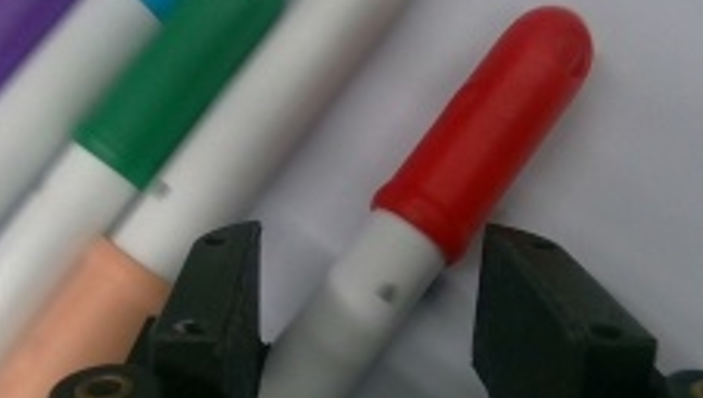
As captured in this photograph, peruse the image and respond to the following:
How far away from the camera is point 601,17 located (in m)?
0.135

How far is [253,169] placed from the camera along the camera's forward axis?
11.4cm

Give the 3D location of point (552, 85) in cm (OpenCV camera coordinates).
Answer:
(3.4, -1.9, 11.9)

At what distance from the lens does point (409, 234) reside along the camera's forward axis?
0.112 meters

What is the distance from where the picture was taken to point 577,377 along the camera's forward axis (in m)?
0.070

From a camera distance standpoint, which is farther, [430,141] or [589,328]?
[430,141]

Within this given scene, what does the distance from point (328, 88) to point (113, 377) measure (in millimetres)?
68

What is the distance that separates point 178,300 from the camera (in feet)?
0.242

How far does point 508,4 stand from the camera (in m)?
0.135

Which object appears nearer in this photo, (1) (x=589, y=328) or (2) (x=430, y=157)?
(1) (x=589, y=328)

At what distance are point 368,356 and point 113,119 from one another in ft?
0.192

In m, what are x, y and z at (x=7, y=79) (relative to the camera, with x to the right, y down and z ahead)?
(-0.062, -0.021, 0.118)

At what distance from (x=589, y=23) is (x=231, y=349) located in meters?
0.100

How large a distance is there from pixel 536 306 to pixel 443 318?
43 mm

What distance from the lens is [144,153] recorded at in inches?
4.47

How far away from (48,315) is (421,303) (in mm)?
63

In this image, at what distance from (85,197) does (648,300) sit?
99mm

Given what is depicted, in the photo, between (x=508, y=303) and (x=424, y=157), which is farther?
(x=424, y=157)

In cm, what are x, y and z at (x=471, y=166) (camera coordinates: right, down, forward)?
(2.0, -0.5, 11.5)

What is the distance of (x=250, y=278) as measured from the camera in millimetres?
86

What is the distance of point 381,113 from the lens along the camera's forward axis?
13.0cm
